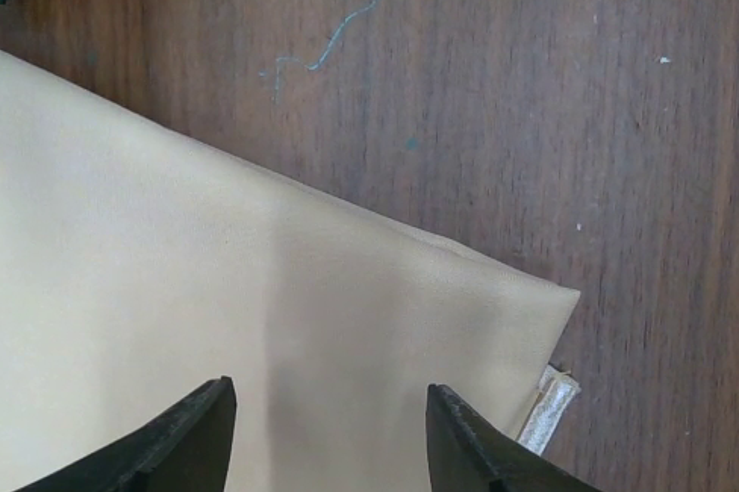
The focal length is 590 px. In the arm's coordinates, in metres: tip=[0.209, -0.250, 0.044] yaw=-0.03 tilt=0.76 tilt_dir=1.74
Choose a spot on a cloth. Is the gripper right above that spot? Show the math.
Cloth: at (76, 264)
Going straight down, the gripper lands at: (351, 370)
Error right in the image ≈ -0.088 m
Error up in the image ≈ 0.031 m
Image right, in the arm's axes = (cos(yaw), sin(yaw)) = (cos(-0.03), sin(-0.03)) = (1.000, -0.030)
Image up, in the arm's axes = (-sin(yaw), cos(yaw)) = (0.030, 1.000)
Move = error right × image right + error up × image up = -0.088 × (1.000, -0.030) + 0.031 × (0.030, 1.000) = (-0.087, 0.034) m
Goal = tip + move = (0.209, -0.250) + (-0.087, 0.034) = (0.122, -0.216) m
Distance to move = √((-0.087)² + 0.034²) = 0.093 m
Lined up (within 0.02 m)? 0.093 ≥ 0.02, so no
